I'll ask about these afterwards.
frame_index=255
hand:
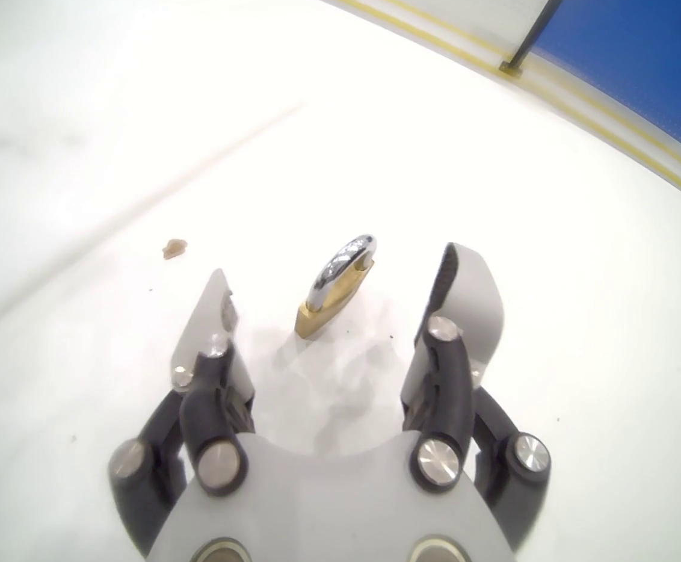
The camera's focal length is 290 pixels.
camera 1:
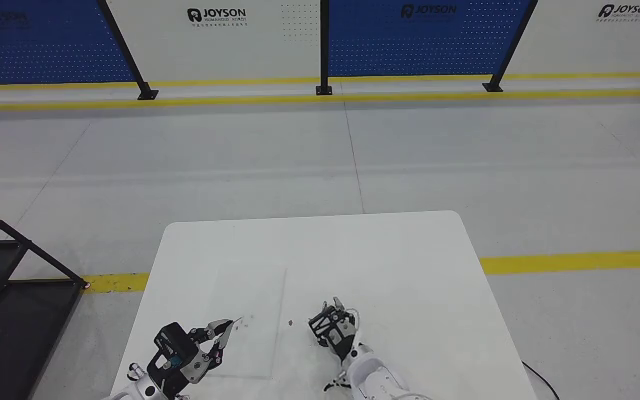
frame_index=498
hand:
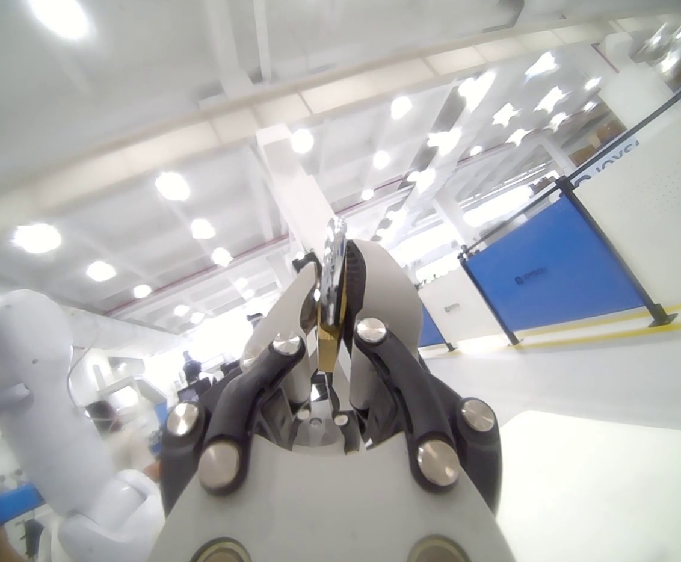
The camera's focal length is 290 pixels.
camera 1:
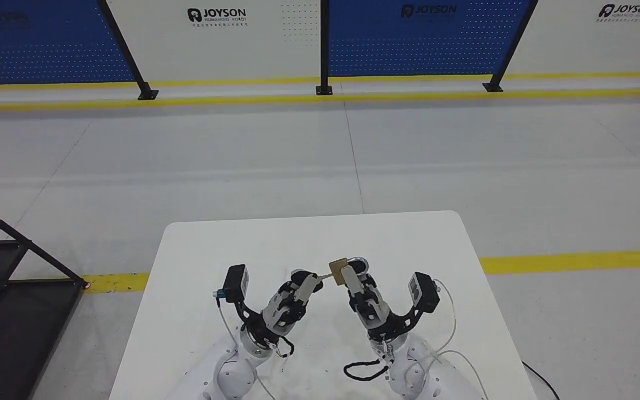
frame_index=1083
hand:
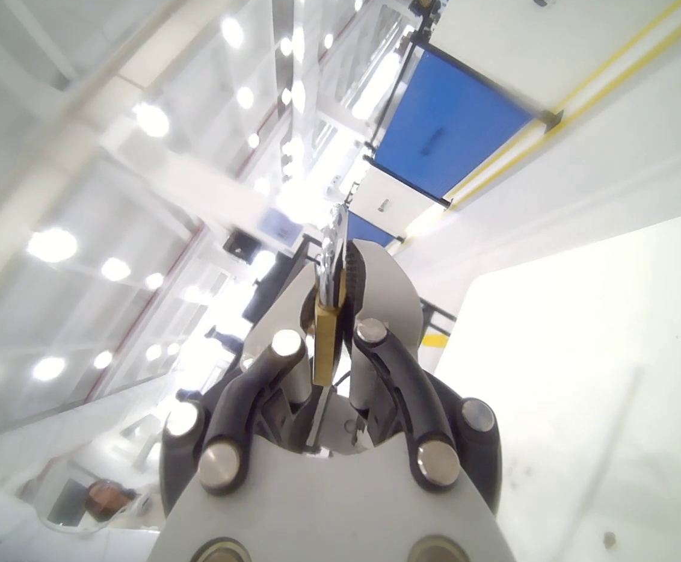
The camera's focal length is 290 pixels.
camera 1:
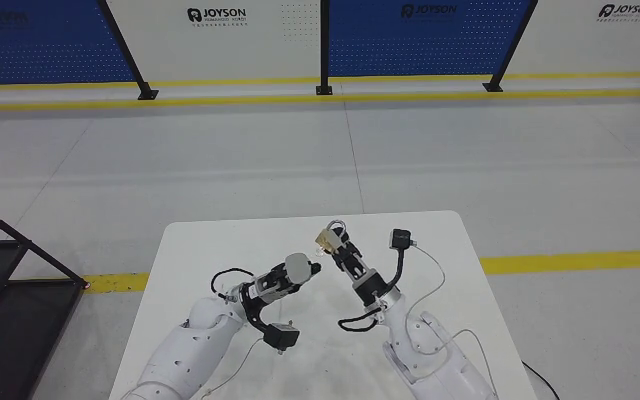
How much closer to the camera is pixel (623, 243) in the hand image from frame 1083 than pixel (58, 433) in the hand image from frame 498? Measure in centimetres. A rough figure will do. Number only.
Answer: 6
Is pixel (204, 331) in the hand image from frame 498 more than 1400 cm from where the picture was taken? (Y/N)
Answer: N
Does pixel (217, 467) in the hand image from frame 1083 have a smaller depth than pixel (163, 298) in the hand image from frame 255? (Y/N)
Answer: Y
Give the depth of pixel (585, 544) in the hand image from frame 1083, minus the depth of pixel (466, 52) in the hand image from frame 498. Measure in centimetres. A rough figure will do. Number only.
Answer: -368
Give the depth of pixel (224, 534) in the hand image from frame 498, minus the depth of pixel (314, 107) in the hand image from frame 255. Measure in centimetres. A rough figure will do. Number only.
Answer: -18
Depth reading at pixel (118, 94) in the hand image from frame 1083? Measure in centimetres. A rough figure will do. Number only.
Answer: 405
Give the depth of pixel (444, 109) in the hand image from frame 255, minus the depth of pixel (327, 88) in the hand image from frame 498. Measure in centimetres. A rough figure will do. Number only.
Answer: -329
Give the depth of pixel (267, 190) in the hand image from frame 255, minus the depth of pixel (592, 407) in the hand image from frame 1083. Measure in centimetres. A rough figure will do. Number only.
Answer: -11
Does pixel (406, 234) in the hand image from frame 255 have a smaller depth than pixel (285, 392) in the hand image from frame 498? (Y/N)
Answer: N
